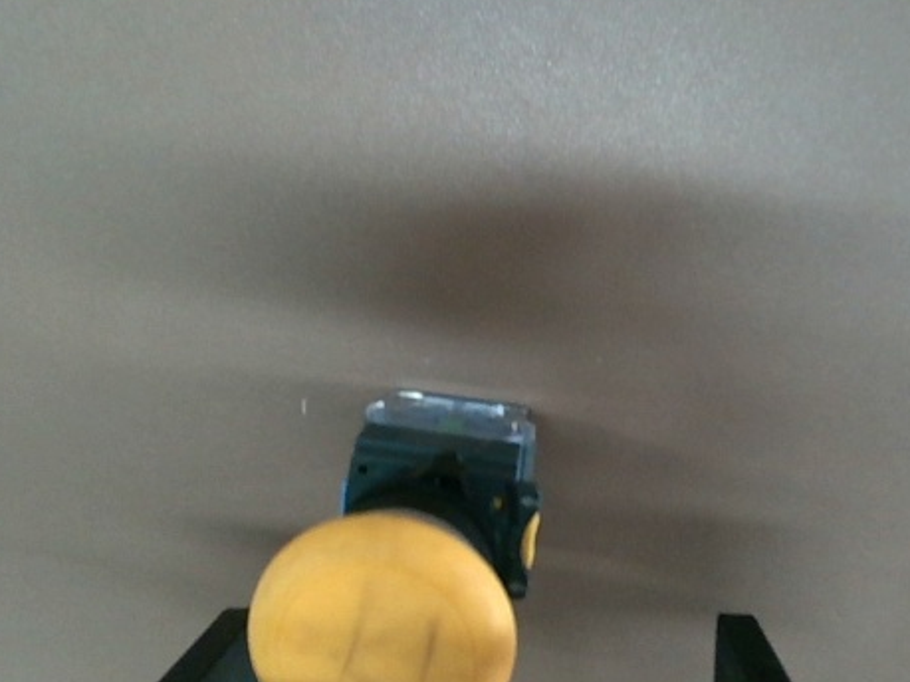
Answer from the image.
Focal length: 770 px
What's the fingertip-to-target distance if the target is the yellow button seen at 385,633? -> 6.3 cm.
